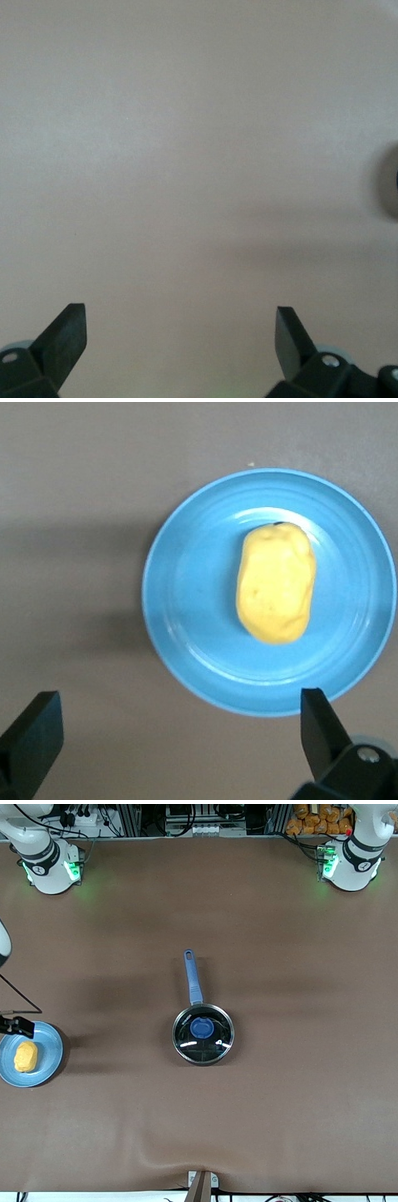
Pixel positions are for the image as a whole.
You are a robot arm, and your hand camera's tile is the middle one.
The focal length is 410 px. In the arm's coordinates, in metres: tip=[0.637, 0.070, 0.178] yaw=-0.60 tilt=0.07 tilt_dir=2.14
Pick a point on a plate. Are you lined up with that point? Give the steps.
Plate: at (186, 601)
Where the gripper would land: (206, 604)
Gap right in the picture ≈ -0.017 m
Gap up in the picture ≈ 0.003 m
Picture right, in the arm's axes = (cos(yaw), sin(yaw)) = (cos(-0.60), sin(-0.60)) = (0.825, -0.565)
Picture up, in the arm's axes = (-sin(yaw), cos(yaw)) = (0.565, 0.825)
Move = gap right × picture right + gap up × picture up = -0.017 × (0.825, -0.565) + 0.003 × (0.565, 0.825) = (-0.012, 0.012) m
Goal = tip + move = (0.637, 0.070) + (-0.012, 0.012) = (0.625, 0.082) m
Length of the move = √((-0.012)² + 0.012²) = 0.017 m
Lined up (within 0.02 m)? 0.017 < 0.02, so yes
